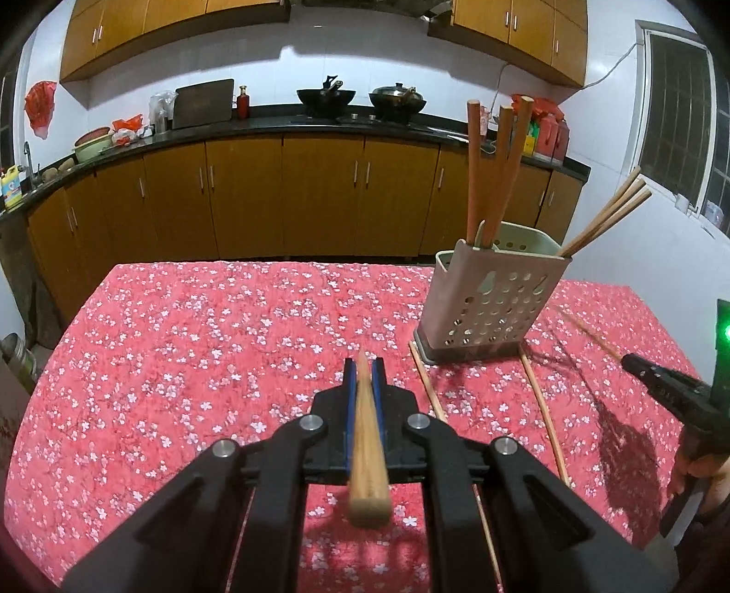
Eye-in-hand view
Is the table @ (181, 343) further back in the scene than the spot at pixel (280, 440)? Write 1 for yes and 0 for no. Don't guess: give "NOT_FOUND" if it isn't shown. 1
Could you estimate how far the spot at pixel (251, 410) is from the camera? 22.2 cm
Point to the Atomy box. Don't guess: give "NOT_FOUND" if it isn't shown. NOT_FOUND
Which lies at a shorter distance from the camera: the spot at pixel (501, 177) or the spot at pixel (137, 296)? The spot at pixel (501, 177)
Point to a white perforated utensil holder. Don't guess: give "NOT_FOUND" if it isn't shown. (487, 302)
